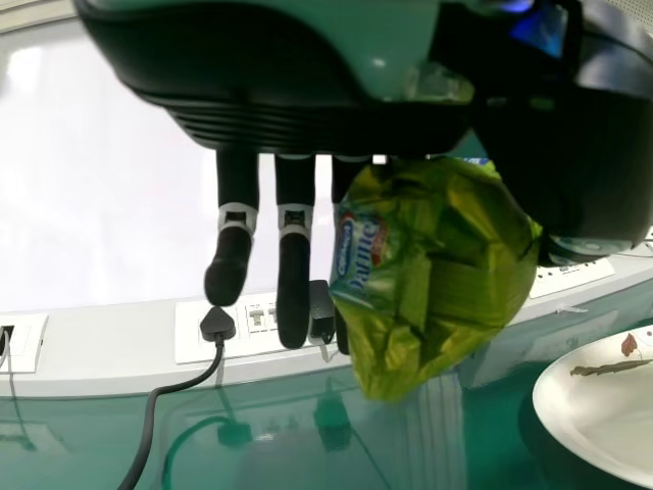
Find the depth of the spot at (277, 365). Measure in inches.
14.4 inches.

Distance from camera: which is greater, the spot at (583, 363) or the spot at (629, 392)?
The spot at (583, 363).

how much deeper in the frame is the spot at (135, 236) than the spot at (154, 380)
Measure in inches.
3.3 inches.

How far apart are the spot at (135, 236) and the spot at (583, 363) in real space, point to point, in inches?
18.1 inches.

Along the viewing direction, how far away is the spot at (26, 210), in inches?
16.1 inches.

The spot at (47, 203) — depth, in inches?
16.4 inches.

